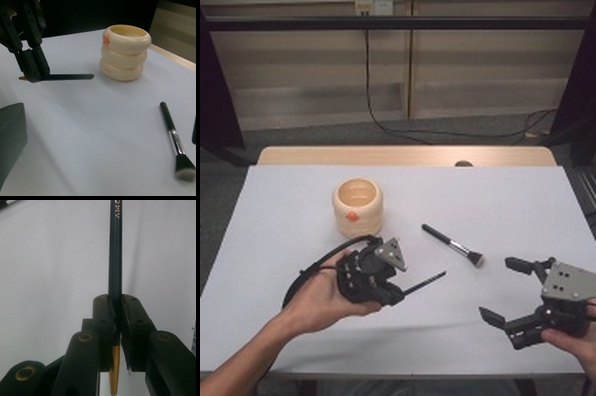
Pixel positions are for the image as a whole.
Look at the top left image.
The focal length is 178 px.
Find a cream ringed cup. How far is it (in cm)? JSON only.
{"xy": [125, 50], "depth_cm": 34.9}
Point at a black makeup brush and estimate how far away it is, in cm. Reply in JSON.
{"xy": [173, 138], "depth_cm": 26.4}
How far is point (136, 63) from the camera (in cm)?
37.0
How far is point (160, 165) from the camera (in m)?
0.237
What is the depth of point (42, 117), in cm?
29.3
